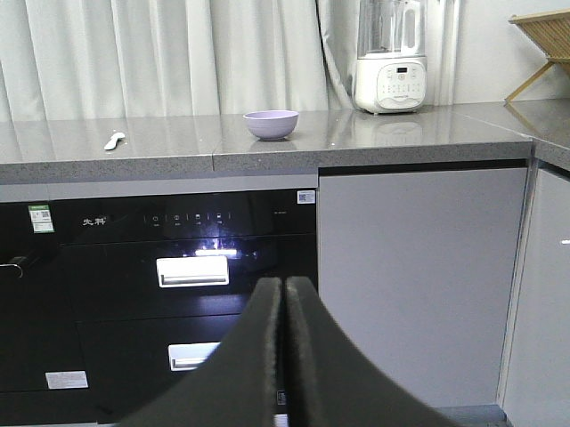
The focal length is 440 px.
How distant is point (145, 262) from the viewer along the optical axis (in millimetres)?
1043

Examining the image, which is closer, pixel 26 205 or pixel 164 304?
pixel 26 205

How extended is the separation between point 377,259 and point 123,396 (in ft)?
2.45

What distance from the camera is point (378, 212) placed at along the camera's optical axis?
3.291 ft

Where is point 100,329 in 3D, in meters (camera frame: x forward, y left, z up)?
(1.097, 0.450, -0.319)

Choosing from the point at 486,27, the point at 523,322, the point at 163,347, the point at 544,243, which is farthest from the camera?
the point at 486,27

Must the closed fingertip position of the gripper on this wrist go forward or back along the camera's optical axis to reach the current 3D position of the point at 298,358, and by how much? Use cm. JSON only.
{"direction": "back", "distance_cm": 3.8}

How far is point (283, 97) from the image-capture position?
1551 mm

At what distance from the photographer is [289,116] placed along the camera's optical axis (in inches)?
40.76

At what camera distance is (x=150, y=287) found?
3.490ft

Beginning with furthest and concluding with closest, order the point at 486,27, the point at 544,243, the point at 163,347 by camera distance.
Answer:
the point at 486,27 > the point at 163,347 > the point at 544,243

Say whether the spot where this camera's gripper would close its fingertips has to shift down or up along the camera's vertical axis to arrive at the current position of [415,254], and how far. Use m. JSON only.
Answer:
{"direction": "down", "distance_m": 0.099}

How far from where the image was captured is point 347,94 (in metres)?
1.55

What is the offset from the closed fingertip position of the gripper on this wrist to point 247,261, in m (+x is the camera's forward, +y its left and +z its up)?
(0.928, 0.088, -0.118)

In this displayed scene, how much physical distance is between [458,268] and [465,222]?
11.6 cm

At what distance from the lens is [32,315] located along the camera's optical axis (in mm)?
1075

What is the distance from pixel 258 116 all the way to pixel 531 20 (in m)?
0.88

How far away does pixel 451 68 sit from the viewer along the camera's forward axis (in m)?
1.50

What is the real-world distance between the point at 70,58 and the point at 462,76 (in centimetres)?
132.6

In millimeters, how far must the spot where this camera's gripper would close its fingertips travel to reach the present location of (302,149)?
845

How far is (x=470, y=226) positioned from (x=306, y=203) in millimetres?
376

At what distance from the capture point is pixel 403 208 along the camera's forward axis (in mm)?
1000

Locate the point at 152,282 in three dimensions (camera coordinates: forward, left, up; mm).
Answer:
(1060, 312, -197)

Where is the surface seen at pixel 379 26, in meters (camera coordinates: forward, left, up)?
(1.444, -0.307, 0.560)

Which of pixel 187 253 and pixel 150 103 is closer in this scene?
pixel 187 253

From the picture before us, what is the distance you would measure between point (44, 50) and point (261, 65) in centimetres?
71.7

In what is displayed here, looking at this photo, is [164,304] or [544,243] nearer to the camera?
[544,243]
